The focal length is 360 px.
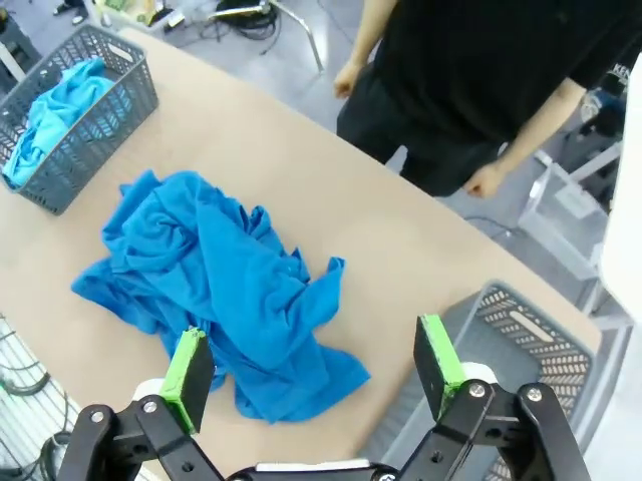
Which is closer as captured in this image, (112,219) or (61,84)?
(112,219)

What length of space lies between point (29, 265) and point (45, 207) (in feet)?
0.356

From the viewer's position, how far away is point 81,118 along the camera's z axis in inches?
16.53

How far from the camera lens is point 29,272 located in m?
0.471

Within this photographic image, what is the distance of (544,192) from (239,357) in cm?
179.9

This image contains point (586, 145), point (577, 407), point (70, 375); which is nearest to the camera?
point (577, 407)

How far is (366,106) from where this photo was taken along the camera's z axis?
689mm

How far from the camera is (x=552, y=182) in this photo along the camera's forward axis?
1.615m

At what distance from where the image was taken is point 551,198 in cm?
162.5

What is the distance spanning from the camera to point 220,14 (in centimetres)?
162.2

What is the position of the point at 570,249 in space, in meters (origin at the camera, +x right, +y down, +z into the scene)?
(1.156, -0.010, 1.414)

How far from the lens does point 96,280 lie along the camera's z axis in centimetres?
43.0

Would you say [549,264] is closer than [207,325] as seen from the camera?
No

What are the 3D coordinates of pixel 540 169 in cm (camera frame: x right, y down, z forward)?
(117.5, -43.7, 167.6)

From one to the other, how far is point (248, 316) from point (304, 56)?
5.621 ft

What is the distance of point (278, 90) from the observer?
1.623 metres

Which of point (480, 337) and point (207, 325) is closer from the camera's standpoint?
point (207, 325)

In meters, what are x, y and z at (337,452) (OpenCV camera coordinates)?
(0.023, 0.277, 0.448)

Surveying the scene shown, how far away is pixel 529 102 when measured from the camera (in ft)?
1.678

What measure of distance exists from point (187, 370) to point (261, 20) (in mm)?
2155

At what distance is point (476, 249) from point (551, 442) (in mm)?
521

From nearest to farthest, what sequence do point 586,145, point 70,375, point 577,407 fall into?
point 577,407 < point 70,375 < point 586,145

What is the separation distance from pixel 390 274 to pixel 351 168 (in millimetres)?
177
